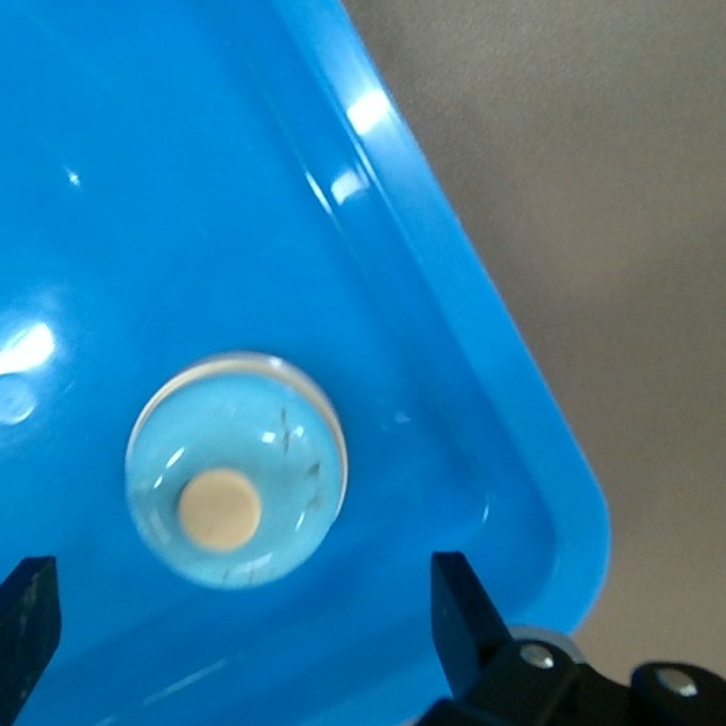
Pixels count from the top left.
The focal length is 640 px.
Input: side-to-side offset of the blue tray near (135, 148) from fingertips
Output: About 3.3 centimetres to the left.
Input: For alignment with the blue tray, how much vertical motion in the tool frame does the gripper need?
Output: Moving 11.2 centimetres up aligns it.
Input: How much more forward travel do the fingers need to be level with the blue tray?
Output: Approximately 3.7 centimetres.
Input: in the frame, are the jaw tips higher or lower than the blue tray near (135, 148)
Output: The jaw tips are lower in the frame.
